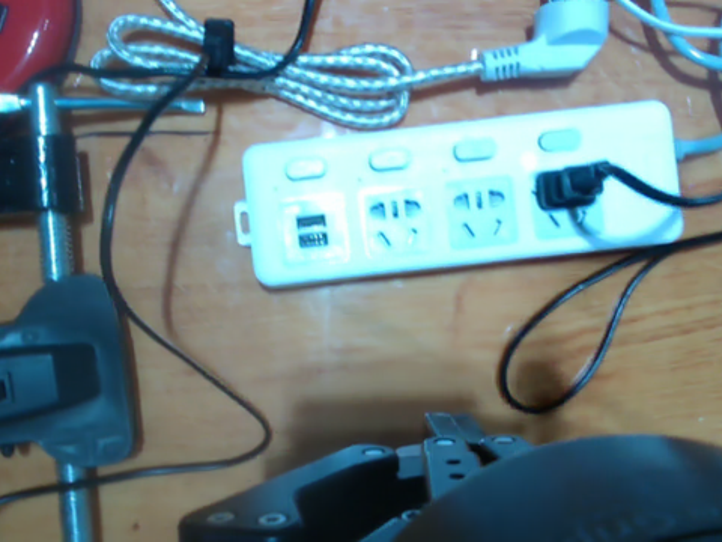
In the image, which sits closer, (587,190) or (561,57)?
(587,190)

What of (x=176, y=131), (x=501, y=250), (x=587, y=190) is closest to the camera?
(x=587, y=190)

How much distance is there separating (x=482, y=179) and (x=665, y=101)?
0.121m

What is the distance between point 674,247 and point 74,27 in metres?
0.338

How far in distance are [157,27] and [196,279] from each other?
5.16 inches

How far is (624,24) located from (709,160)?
86 mm

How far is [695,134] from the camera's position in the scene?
377 mm

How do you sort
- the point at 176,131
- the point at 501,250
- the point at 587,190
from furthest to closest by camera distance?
the point at 176,131
the point at 501,250
the point at 587,190

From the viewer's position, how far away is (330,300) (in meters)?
0.364

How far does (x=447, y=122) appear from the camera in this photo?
0.370 metres

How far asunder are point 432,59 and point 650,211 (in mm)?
137

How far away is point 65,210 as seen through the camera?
0.333 m

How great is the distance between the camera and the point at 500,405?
14.44 inches

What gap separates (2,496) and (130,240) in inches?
5.48

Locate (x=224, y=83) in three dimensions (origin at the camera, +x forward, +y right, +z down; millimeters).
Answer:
(349, -70, -97)

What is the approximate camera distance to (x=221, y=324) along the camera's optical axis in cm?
36.1

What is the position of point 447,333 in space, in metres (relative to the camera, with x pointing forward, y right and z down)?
(0.366, 0.046, 0.033)

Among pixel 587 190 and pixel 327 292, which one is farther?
pixel 327 292

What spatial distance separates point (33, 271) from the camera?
35.7cm

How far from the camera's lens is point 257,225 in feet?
1.096

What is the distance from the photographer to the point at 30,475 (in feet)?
1.162

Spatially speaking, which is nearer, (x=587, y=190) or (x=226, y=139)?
(x=587, y=190)

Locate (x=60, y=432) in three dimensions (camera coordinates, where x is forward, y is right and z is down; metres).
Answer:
(0.322, -0.144, 0.078)
